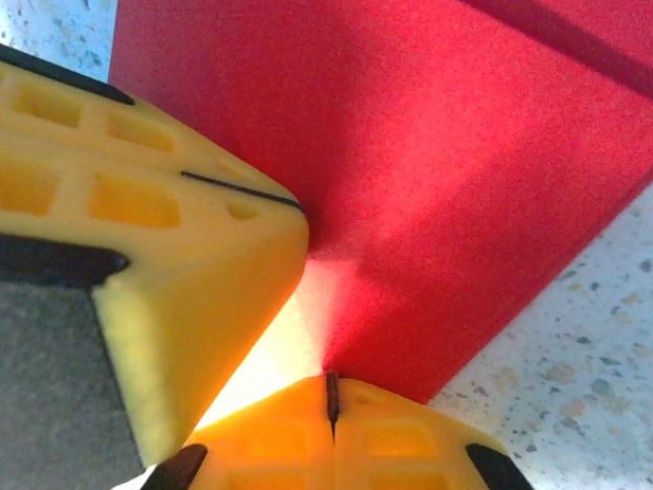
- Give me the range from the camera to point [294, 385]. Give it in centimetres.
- 8.4 centimetres
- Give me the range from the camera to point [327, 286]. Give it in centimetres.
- 8.2 centimetres
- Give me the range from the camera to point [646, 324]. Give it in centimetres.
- 5.9 centimetres
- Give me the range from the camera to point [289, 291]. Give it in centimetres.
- 7.2 centimetres
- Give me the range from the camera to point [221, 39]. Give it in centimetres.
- 7.5 centimetres
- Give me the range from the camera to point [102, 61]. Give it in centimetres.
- 9.1 centimetres
